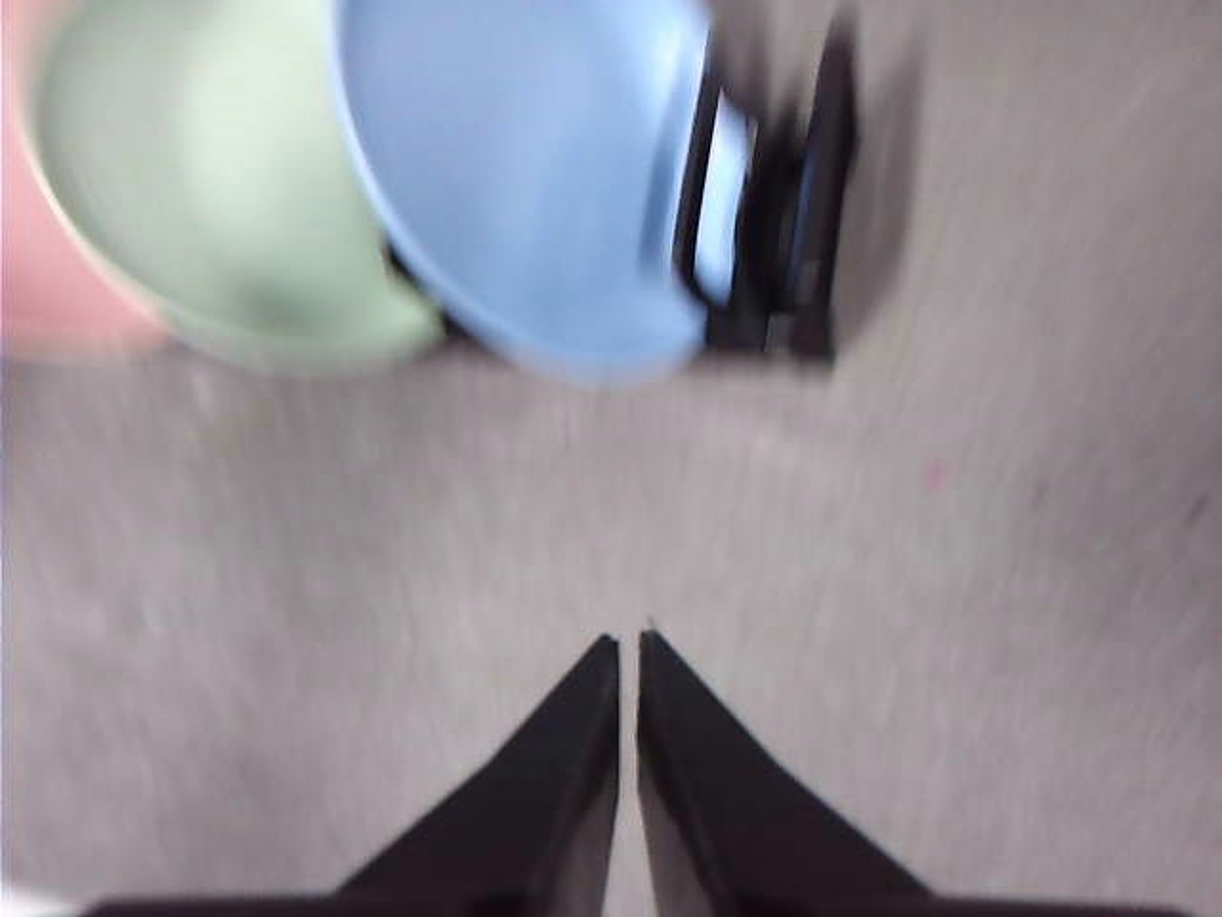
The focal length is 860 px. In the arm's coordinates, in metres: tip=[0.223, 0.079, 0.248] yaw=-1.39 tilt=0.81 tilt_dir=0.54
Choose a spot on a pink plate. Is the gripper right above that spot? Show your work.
Pink plate: pixel (65, 314)
Where the gripper would land: (829, 749)
Gap right in the picture ≈ -0.336 m
Gap up in the picture ≈ 0.195 m
Picture right, in the arm's axes = (cos(yaw), sin(yaw)) = (cos(-1.39), sin(-1.39)) = (0.180, -0.984)
Picture up, in the arm's axes = (-sin(yaw), cos(yaw)) = (0.984, 0.180)
Move = gap right × picture right + gap up × picture up = -0.336 × (0.180, -0.984) + 0.195 × (0.984, 0.180) = (0.131, 0.366) m
Goal = tip + move = (0.223, 0.079) + (0.131, 0.366) = (0.354, 0.445) m
Distance to move = √(0.131² + 0.366²) = 0.389 m
Lined up (within 0.02 m)? 0.389 ≥ 0.02, so no
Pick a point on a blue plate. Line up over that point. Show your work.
Blue plate: pixel (520, 128)
Where the gripper would land: (829, 749)
Gap right in the picture ≈ -0.091 m
Gap up in the picture ≈ 0.228 m
Picture right, in the arm's axes = (cos(yaw), sin(yaw)) = (cos(-1.39), sin(-1.39)) = (0.180, -0.984)
Picture up, in the arm's axes = (-sin(yaw), cos(yaw)) = (0.984, 0.180)
Move = gap right × picture right + gap up × picture up = -0.091 × (0.180, -0.984) + 0.228 × (0.984, 0.180) = (0.208, 0.131) m
Goal = tip + move = (0.223, 0.079) + (0.208, 0.131) = (0.431, 0.210) m
Distance to move = √(0.208² + 0.131²) = 0.246 m
Lined up before moving (within 0.02 m)? 0.246 ≥ 0.02, so no
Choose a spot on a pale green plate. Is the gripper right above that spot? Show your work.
Pale green plate: pixel (188, 142)
Where the gripper would land: (829, 749)
Gap right in the picture ≈ -0.234 m
Gap up in the picture ≈ 0.237 m
Picture right, in the arm's axes = (cos(yaw), sin(yaw)) = (cos(-1.39), sin(-1.39)) = (0.180, -0.984)
Picture up, in the arm's axes = (-sin(yaw), cos(yaw)) = (0.984, 0.180)
Move = gap right × picture right + gap up × picture up = -0.234 × (0.180, -0.984) + 0.237 × (0.984, 0.180) = (0.191, 0.273) m
Goal = tip + move = (0.223, 0.079) + (0.191, 0.273) = (0.414, 0.352) m
Distance to move = √(0.191² + 0.273²) = 0.333 m
Lined up (within 0.02 m)? 0.333 ≥ 0.02, so no
